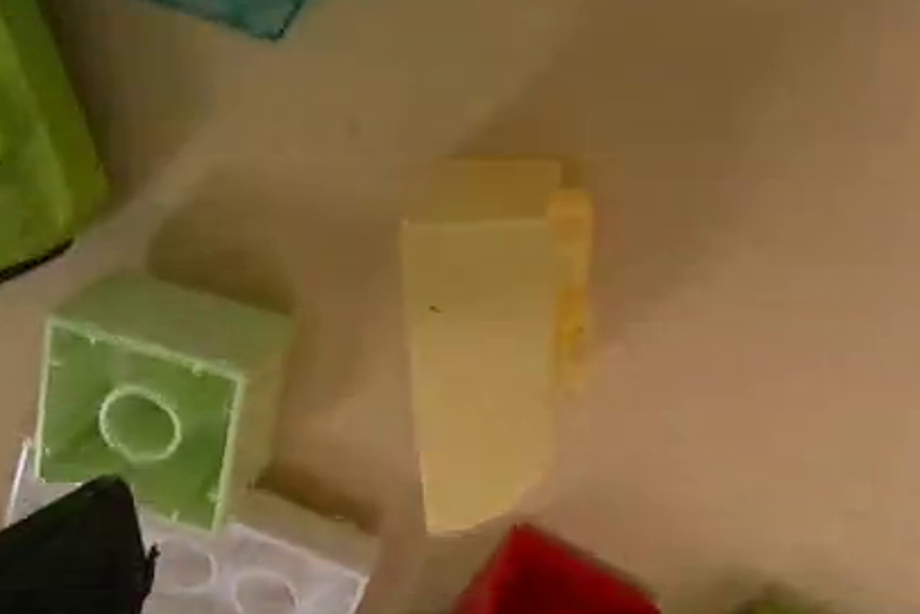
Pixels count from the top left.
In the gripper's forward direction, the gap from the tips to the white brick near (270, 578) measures 0.04 meters.
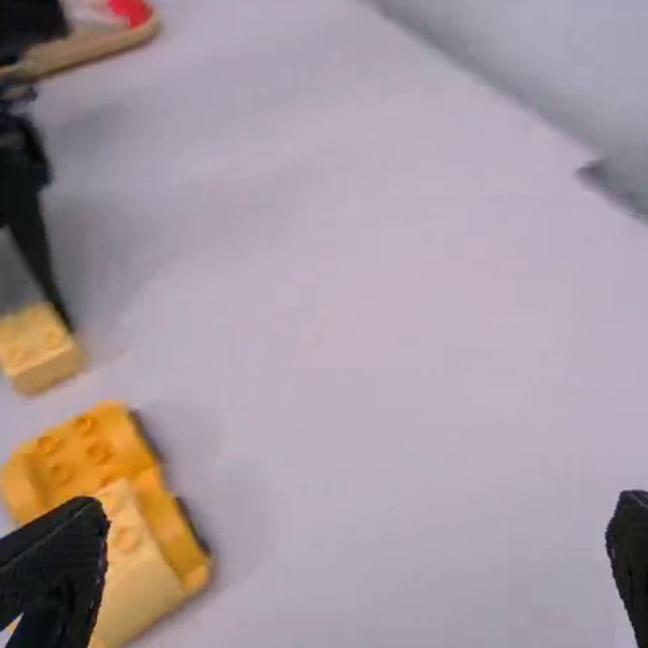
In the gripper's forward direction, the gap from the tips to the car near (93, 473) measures 0.10 meters.
